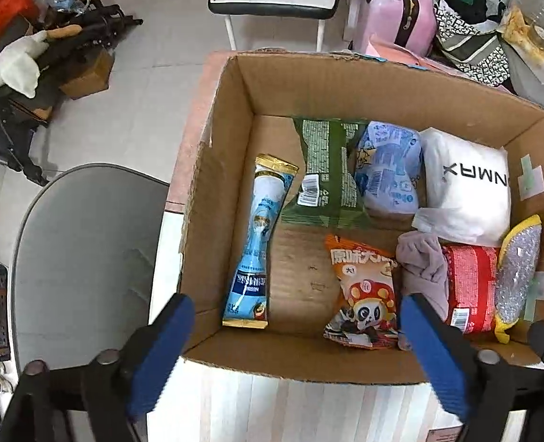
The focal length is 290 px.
What's the depth of the pink suitcase near (399, 9) in this frame? In cm, please. Roughly is fine. Answer in a sentence.
It's 62 cm away.
What's the depth of point (265, 405) in this frame? In cm, please. Roughly is fine. Answer in a sentence.
It's 28 cm away.
What's the depth of the orange panda snack bag near (361, 290) in this frame? In cm, please. Roughly is fine. Answer in a sentence.
It's 24 cm away.
What's the depth of the red packet near (468, 286) in this frame? In cm, please. Roughly is fine. Answer in a sentence.
It's 23 cm away.
What's the depth of the mauve cloth near (423, 266) in this frame? In cm, please. Roughly is fine. Answer in a sentence.
It's 24 cm away.
What's the depth of the green bag near (330, 172) in this frame? In cm, please. Roughly is fine. Answer in a sentence.
It's 25 cm away.
